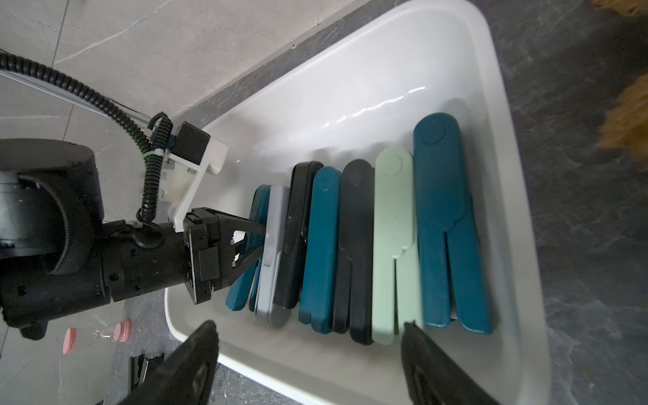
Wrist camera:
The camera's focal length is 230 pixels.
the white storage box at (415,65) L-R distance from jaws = Right 0.079m
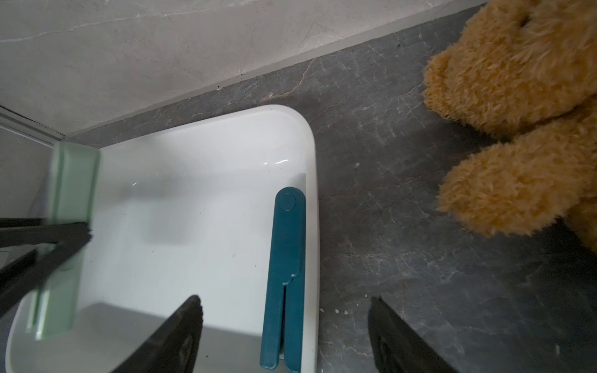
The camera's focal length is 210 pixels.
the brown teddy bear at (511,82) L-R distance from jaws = Right 0.141m
